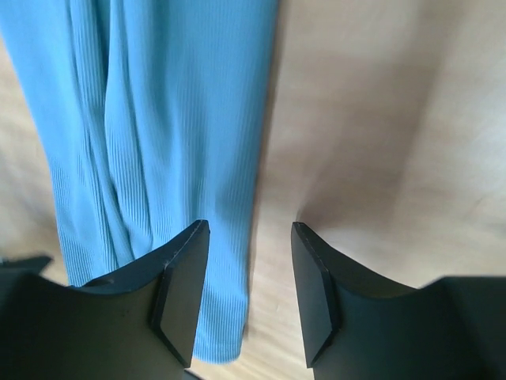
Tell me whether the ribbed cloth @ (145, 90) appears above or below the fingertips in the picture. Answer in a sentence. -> In the picture, the ribbed cloth @ (145, 90) is above the fingertips.
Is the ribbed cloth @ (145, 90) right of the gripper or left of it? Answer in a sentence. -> The lateral correction needed for the ribbed cloth @ (145, 90) is to the left.
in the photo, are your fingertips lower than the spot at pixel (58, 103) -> Yes.
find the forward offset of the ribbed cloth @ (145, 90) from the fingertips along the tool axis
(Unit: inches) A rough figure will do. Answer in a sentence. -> The axial distance from the jaws to the ribbed cloth @ (145, 90) is 2 in.
